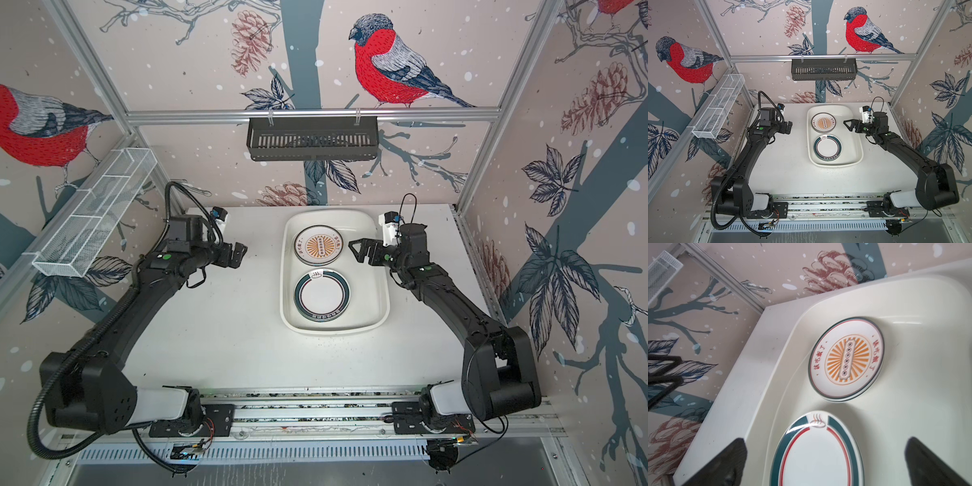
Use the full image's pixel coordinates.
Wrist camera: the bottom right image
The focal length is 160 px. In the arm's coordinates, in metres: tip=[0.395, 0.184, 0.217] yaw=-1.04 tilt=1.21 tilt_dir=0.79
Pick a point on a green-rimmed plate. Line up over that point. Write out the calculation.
Green-rimmed plate: at (815, 463)
Where the gripper would land: (902, 468)
Offset right in the image ~ -0.144 m
Offset up in the image ~ 0.014 m
Image right, in the arm's axes = (cos(yaw), sin(yaw)) = (cos(-1.04), sin(-1.04)) = (0.506, -0.862)
Image up, in the arm's axes = (-sin(yaw), cos(yaw)) = (0.862, 0.506)
Move = offset right * image right + offset up * image up = -0.144 * (0.506, -0.862) + 0.014 * (0.862, 0.506) = (-0.061, 0.131) m
Goal = tip + move = (0.395, 0.184) + (-0.061, 0.131) = (0.334, 0.315) m
Length of the move = sqrt((-0.061)**2 + 0.131**2) = 0.145 m
Lined up before the move (within 0.02 m)? 0.145 >= 0.02, so no
